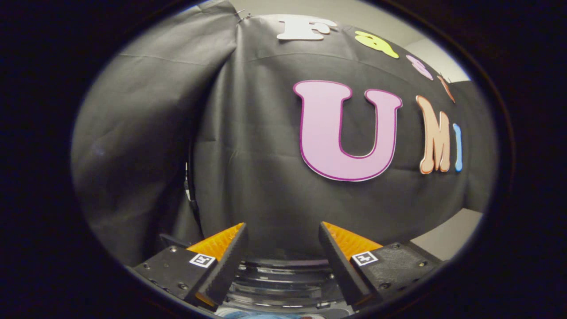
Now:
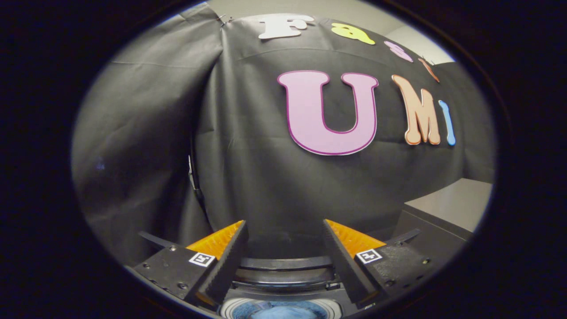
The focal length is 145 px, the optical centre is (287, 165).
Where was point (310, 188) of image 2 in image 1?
[314, 212]
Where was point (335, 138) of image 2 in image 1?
[349, 163]
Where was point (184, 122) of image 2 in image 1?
[182, 129]
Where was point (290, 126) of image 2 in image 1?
[302, 143]
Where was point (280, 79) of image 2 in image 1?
[296, 88]
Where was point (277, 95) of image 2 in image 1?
[290, 105]
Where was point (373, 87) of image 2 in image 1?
[396, 109]
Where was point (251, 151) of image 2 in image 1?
[255, 167]
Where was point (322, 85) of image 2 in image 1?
[343, 100]
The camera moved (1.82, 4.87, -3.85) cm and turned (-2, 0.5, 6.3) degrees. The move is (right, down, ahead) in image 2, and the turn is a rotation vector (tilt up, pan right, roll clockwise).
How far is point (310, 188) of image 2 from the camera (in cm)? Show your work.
Match in image 1: (314, 212)
Lens distortion: too large to triangulate
Depth ≈ 41.2 cm
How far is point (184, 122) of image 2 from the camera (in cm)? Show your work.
Match in image 1: (182, 129)
Lens distortion: too large to triangulate
Depth ≈ 28.2 cm
